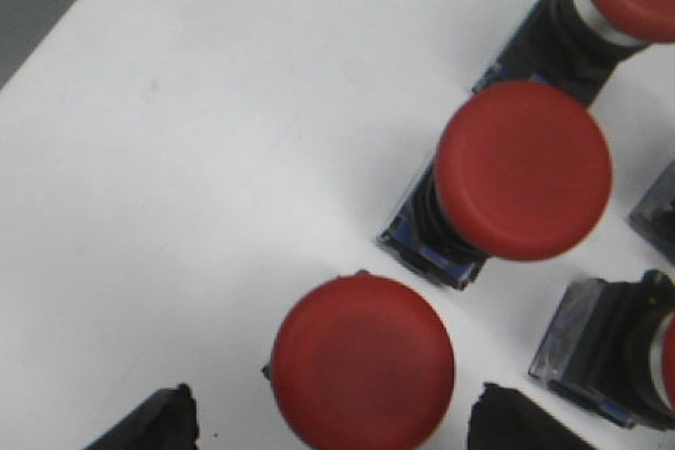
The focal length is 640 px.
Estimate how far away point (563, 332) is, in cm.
19.8
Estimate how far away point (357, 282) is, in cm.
13.2
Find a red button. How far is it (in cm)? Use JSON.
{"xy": [362, 358], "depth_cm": 13.0}
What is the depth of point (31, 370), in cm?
19.5
